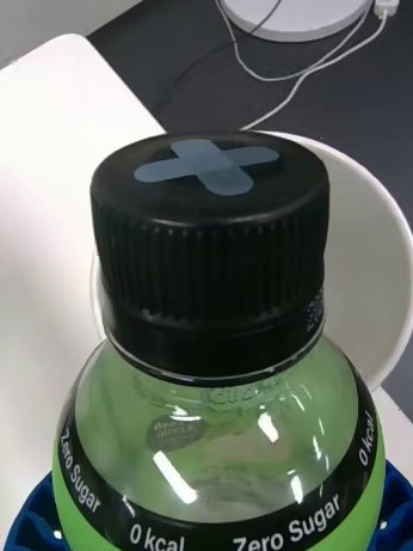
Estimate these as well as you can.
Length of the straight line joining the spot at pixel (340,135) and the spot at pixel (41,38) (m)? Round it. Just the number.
1.11
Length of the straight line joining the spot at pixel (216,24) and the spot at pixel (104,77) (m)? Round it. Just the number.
1.24
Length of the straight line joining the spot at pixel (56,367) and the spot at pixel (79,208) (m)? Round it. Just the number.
0.21
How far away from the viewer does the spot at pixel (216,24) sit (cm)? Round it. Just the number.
175
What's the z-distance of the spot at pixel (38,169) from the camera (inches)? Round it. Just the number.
26
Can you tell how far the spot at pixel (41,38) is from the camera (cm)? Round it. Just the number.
172
